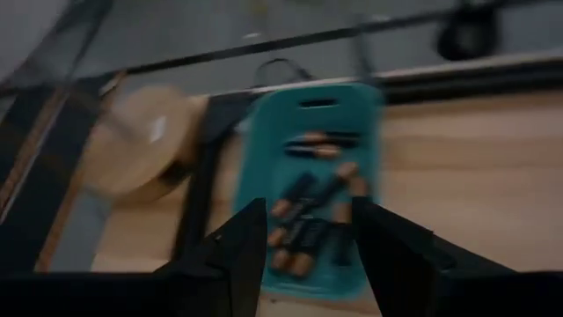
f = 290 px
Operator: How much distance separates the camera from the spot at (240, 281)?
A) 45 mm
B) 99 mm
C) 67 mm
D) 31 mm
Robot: C) 67 mm
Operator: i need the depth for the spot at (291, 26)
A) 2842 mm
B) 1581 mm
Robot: B) 1581 mm
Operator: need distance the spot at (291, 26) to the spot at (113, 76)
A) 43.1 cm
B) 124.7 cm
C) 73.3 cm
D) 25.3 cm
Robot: B) 124.7 cm
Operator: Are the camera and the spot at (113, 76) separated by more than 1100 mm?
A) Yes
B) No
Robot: A) Yes
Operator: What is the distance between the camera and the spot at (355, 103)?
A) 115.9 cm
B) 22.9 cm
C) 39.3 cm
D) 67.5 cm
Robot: B) 22.9 cm
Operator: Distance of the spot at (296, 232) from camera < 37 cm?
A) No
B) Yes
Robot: B) Yes
